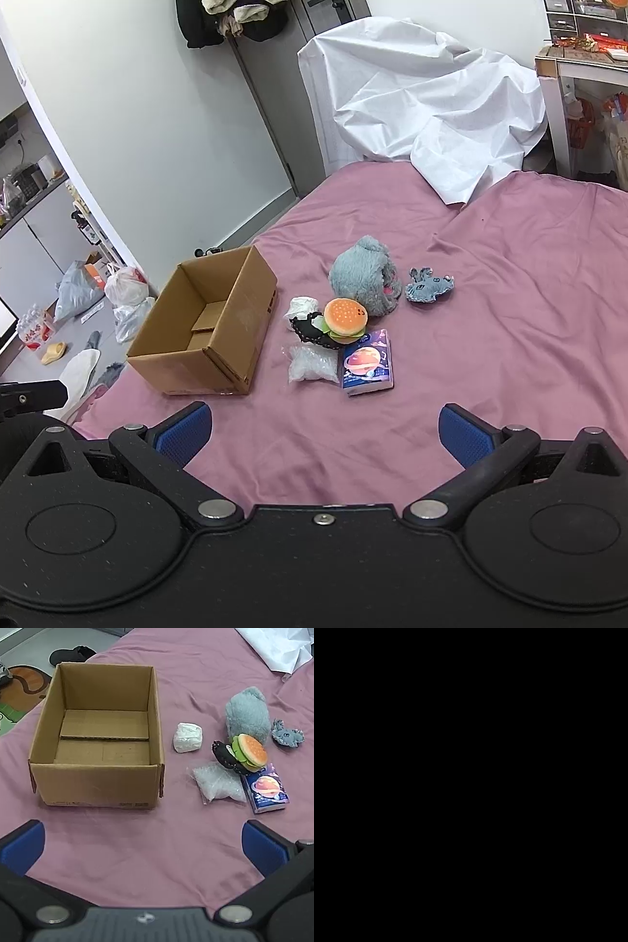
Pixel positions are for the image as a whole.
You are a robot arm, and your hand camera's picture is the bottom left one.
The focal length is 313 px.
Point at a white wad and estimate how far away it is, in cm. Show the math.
Pixel: (187, 738)
Opposite edges: (173, 737), (202, 737)
Span in pixels = 202 - 173 = 29 px
Actual span ~ 4.5 cm
Distance = focal length * actual span / span in pixels = 313 * 4.5 / 29 = 48.6 cm
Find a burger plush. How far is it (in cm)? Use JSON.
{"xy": [251, 751], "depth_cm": 40.3}
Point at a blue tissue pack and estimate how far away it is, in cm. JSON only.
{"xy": [267, 789], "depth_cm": 40.2}
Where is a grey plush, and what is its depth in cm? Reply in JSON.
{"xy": [247, 716], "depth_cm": 44.0}
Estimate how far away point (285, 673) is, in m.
0.63
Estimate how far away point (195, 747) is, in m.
0.47
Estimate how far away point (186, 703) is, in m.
0.54
